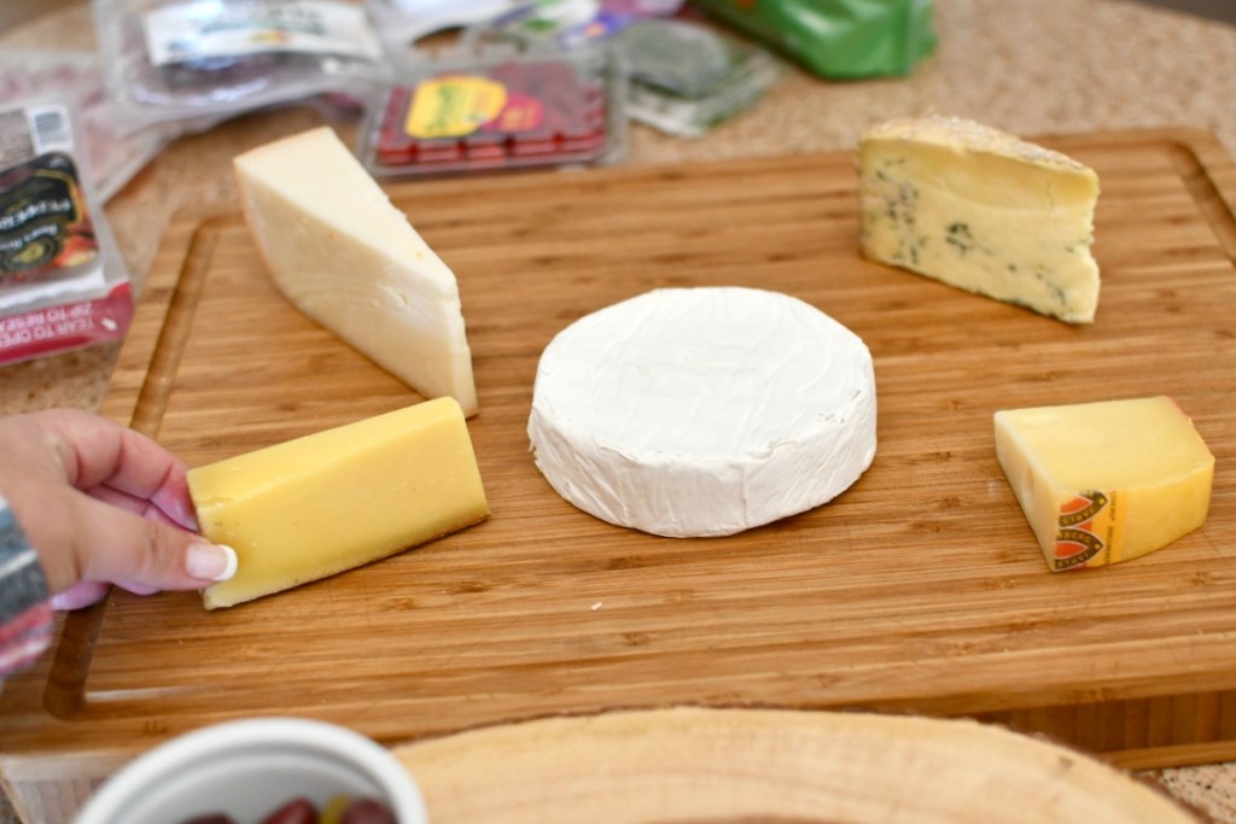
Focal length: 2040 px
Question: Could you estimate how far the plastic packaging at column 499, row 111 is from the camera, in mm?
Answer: approx. 903 millimeters

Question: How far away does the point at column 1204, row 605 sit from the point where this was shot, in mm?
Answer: approx. 627 millimeters

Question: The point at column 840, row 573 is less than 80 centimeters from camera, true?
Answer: yes

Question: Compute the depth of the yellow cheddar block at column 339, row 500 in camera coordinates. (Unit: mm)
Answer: approx. 650 millimeters

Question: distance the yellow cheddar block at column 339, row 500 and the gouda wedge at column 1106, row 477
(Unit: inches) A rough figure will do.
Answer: approx. 10 inches

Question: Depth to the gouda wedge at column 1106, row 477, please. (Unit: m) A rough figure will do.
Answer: approx. 0.64 meters

